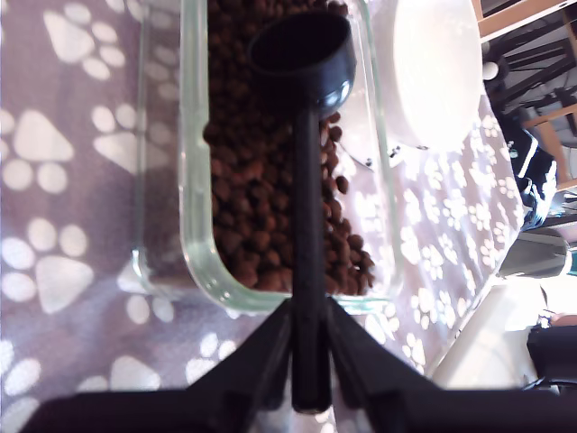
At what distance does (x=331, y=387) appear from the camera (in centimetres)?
10.6

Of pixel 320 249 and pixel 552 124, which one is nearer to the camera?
pixel 320 249

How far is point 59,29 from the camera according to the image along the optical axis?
0.168 m

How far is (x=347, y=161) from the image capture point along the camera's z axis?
0.306 metres

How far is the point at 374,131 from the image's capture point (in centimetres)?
21.9

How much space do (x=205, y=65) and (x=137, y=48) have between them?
0.258ft

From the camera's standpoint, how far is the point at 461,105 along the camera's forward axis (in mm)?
331

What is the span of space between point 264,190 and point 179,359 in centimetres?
7.8

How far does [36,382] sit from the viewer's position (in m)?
0.133

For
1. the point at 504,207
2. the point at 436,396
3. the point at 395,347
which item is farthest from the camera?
the point at 504,207

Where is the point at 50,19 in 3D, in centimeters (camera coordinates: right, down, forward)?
(-9.9, -8.2, 16.6)

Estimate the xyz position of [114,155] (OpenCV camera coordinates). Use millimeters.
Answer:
(-76, -28, 173)

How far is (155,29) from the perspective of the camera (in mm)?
204

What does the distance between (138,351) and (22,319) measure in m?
0.042

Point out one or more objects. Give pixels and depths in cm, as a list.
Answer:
- black spoon (303, 54): 17.4 cm

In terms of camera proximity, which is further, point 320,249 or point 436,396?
point 320,249

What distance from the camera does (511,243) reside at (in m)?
0.545

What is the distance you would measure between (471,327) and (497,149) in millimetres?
331
